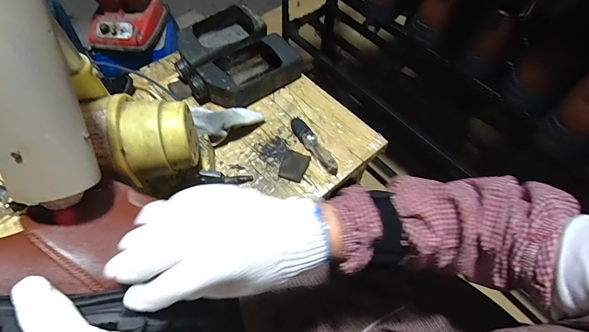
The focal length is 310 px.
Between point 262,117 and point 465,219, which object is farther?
point 262,117

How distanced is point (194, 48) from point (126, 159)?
0.374 meters

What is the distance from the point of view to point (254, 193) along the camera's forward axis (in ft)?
0.928

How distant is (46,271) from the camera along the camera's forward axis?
0.809ft

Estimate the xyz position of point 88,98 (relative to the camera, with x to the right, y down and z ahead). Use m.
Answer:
(-0.249, -0.082, 0.376)

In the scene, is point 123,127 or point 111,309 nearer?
point 111,309

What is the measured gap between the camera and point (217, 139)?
1.922ft

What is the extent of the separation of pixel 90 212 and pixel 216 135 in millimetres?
302

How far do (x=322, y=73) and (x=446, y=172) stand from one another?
2.008 feet

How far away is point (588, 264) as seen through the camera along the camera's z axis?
22.7 centimetres

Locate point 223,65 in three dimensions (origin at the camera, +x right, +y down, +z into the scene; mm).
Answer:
(-157, -223, 686)

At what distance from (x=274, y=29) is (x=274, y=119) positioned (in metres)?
1.358

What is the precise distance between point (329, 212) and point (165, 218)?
5.77 inches

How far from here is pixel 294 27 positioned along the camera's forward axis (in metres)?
1.048

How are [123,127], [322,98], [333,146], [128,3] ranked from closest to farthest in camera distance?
[123,127] → [333,146] → [322,98] → [128,3]

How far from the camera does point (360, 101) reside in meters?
1.236

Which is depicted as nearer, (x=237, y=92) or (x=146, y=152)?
(x=146, y=152)

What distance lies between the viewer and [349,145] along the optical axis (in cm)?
61.4

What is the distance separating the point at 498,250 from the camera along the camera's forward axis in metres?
0.283

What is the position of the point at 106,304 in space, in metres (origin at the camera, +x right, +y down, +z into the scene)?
(-0.155, 0.114, 0.256)

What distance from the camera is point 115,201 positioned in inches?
12.33

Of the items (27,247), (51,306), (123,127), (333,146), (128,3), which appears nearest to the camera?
(51,306)

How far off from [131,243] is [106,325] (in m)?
0.065
